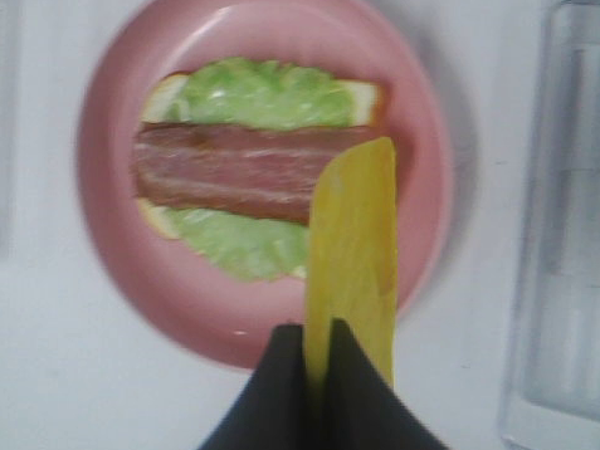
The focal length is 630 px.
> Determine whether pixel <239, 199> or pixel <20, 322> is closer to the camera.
pixel <239, 199>
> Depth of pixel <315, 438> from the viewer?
106 millimeters
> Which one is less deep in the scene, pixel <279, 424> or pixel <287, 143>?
pixel <279, 424>
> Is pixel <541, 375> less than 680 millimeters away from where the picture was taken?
yes
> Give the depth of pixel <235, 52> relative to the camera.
336 millimeters
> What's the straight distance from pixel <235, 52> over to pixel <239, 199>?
85 millimeters
